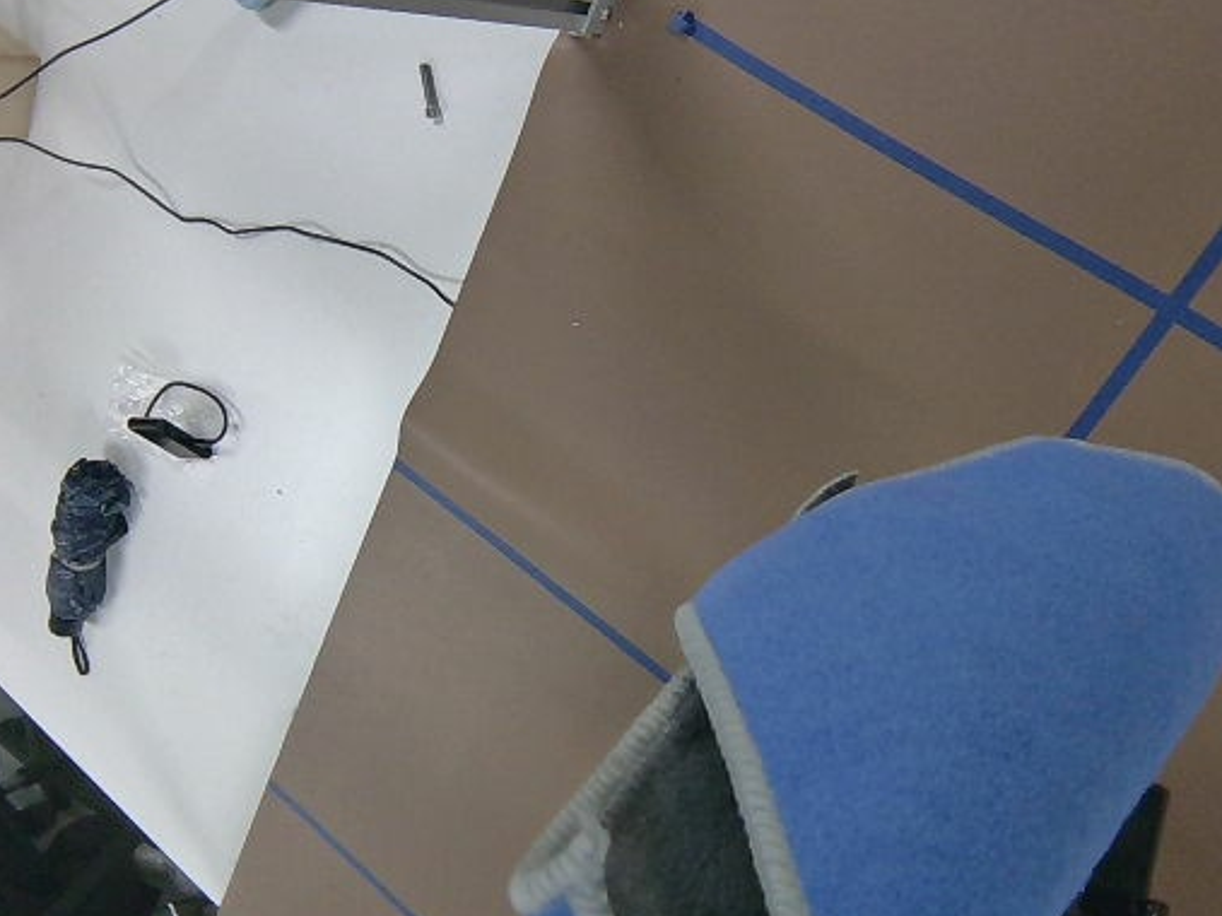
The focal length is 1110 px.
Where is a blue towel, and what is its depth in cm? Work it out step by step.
Position in the image: (931, 697)
Edge pixels: (680, 616), (1089, 876)
Span in the image = sqrt((1089 - 680)**2 + (876 - 616)**2) = 485 px
Actual span ~ 8.1 cm
Depth = focal length * actual span / span in the image = 1110 * 8.1 / 485 = 18.5 cm
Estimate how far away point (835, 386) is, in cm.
68.7
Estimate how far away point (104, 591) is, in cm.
129.9
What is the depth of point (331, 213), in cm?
98.3
